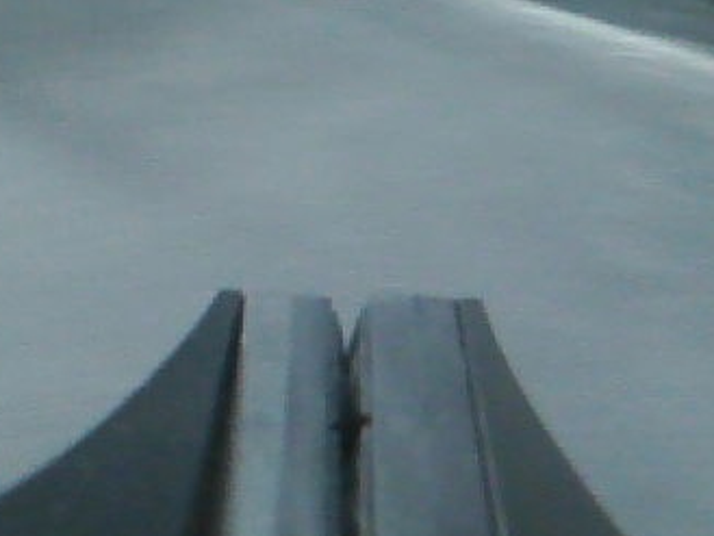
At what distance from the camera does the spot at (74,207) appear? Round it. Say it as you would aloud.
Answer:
seventeen inches
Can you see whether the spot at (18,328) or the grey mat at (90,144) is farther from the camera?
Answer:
the grey mat at (90,144)
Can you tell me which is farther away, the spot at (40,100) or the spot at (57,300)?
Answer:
the spot at (40,100)
